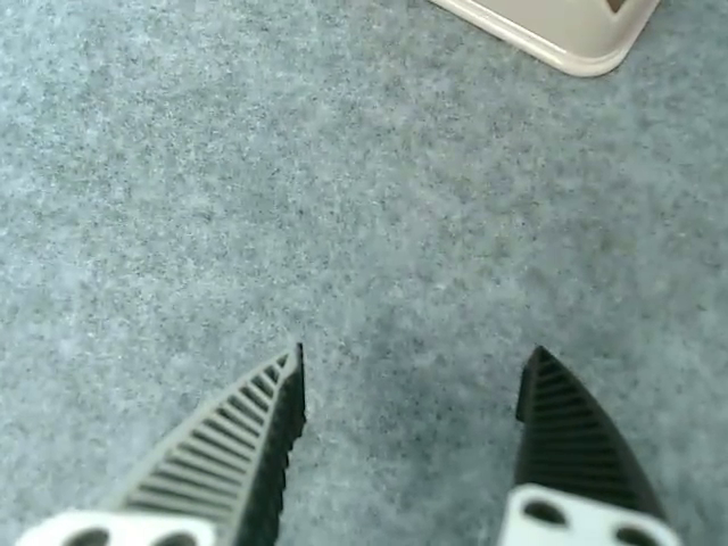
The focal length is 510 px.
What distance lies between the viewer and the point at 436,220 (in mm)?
194

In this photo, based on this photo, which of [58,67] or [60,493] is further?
[58,67]

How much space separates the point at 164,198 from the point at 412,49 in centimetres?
11.7

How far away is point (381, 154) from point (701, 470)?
6.14 inches

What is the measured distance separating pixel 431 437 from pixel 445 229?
7.5 cm

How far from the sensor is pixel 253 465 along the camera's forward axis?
8.7cm

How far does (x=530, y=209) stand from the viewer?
0.19m

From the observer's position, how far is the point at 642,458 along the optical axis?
17.0 centimetres

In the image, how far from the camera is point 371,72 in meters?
0.21

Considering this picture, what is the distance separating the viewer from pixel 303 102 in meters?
0.21

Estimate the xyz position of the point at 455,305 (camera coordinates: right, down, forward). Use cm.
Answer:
(3.4, 1.1, 18.5)

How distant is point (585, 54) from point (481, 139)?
55mm

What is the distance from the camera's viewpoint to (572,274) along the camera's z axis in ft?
0.61

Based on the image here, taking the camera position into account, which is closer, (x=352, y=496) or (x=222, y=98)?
(x=352, y=496)

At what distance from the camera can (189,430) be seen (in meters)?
0.09

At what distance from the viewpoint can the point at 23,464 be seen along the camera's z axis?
17.3 centimetres

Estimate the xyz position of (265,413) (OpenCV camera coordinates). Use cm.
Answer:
(-1.9, 2.7, 10.0)

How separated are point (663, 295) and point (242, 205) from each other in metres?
0.16

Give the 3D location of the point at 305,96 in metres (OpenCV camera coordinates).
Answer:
(-0.023, -0.072, 0.209)

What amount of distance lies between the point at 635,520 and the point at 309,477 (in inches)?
4.60

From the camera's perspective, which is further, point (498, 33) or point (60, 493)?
point (498, 33)
